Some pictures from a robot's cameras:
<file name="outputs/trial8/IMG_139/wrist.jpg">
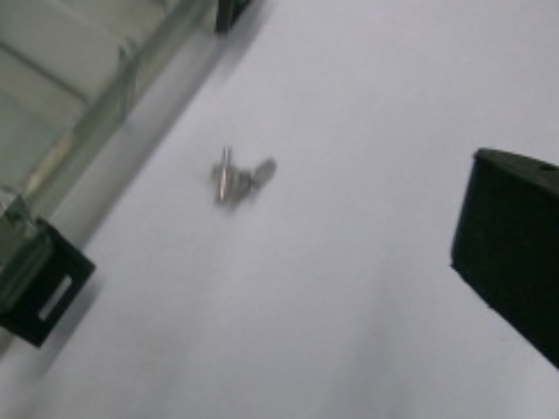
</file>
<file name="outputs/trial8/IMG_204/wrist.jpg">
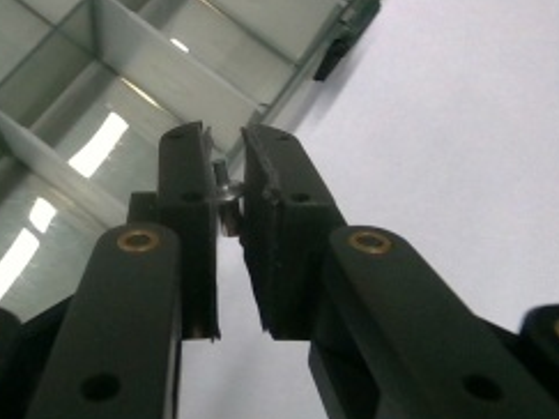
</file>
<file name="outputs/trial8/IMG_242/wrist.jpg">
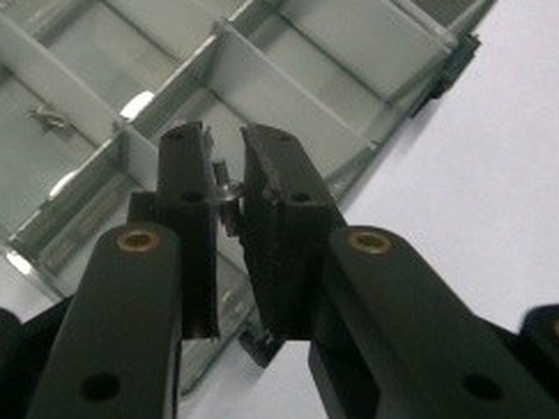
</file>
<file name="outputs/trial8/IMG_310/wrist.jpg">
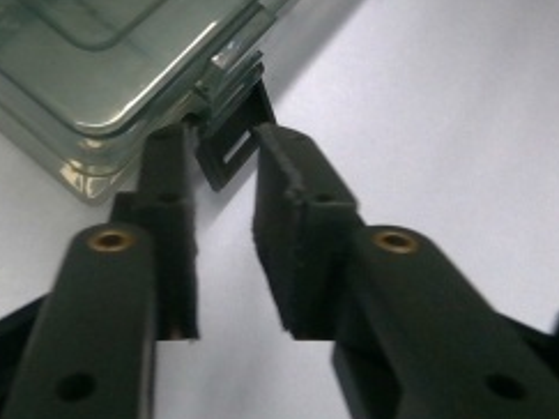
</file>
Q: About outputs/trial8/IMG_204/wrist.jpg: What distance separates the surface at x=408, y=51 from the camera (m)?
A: approx. 0.224 m
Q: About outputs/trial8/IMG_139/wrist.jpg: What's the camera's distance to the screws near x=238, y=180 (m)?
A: approx. 0.165 m
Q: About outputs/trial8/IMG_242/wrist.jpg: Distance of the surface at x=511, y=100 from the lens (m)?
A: approx. 0.244 m
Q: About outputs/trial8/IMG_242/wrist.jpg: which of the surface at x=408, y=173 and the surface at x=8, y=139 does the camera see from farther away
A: the surface at x=408, y=173
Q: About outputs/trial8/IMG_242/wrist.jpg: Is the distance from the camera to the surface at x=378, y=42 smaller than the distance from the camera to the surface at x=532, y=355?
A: no
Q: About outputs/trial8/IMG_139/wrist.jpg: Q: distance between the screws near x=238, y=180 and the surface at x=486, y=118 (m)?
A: approx. 0.105 m
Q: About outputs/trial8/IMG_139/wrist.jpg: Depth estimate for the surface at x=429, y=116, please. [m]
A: approx. 0.199 m
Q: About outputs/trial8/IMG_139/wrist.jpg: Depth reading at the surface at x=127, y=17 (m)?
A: approx. 0.171 m
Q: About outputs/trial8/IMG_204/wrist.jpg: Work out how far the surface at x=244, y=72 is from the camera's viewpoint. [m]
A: approx. 0.197 m
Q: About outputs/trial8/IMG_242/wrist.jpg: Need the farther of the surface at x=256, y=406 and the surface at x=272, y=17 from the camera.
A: the surface at x=272, y=17
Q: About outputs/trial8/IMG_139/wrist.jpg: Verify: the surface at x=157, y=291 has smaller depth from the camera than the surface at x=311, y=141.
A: yes
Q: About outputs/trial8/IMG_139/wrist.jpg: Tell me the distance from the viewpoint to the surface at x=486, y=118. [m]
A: approx. 0.207 m
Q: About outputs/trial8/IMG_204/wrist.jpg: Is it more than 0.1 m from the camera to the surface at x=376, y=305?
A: no
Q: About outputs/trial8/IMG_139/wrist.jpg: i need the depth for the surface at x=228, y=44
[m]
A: approx. 0.180 m
